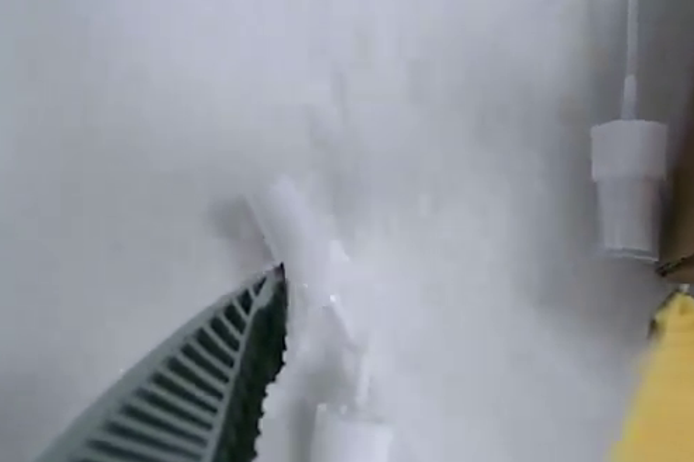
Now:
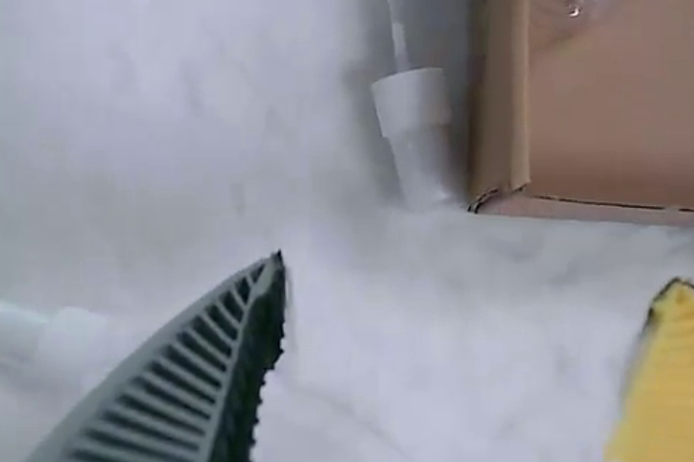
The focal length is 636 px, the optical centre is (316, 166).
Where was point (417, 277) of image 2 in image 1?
[599, 319]
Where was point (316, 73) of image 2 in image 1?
[544, 100]
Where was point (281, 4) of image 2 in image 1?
[526, 29]
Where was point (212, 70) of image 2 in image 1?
[447, 72]
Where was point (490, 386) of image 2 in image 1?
hidden
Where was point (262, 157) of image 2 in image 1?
[474, 163]
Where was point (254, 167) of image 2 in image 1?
[466, 171]
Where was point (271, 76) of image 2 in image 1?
[501, 92]
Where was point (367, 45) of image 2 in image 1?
[598, 88]
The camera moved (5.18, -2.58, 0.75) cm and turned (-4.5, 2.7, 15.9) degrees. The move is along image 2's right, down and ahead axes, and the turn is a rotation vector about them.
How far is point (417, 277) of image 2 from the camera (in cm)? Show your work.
Same point in image 1: (599, 319)
Lens distortion: small
Without the rotation = (599, 319) rotated by (4.5, -2.7, -15.9) degrees = (584, 189)
Shift in x = 584 - 417 = 167 px
Pixels from centre = 584 - 316 = 268 px
Depth = (focal length * move right - pixels from centre * move ahead) / shift = (636 * 5.18 - 268 * 0.75) / 167 = (3294.48 - 201) / 167 = 3093.48 / 167 = 18.5 cm
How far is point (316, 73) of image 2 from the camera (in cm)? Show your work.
Same point in image 1: (544, 100)
Lens distortion: small
Without the rotation = (544, 100) rotated by (4.5, -2.7, -15.9) degrees = (481, -5)
Shift in x = 481 - 316 = 165 px
Pixels from centre = 481 - 316 = 165 px
Depth = (focal length * move right - pixels from centre * move ahead) / shift = (636 * 5.18 - 165 * 0.75) / 165 = (3294.48 - 123.75) / 165 = 3170.73 / 165 = 19.2 cm
